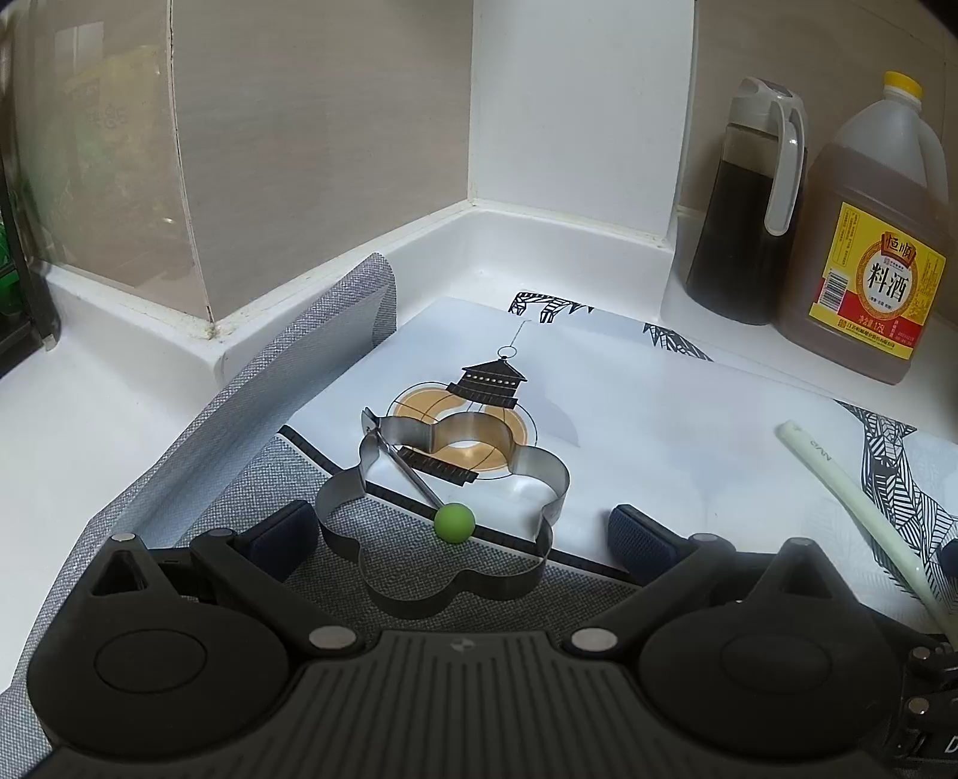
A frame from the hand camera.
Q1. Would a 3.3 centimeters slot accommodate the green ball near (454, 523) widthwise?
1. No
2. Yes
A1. 2. Yes

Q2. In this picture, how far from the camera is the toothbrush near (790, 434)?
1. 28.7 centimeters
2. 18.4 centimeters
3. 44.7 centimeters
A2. 2. 18.4 centimeters

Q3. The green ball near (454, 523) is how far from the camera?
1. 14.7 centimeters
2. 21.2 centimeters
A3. 1. 14.7 centimeters

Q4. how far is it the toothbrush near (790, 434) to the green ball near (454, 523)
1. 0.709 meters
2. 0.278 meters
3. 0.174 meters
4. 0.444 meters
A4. 3. 0.174 meters

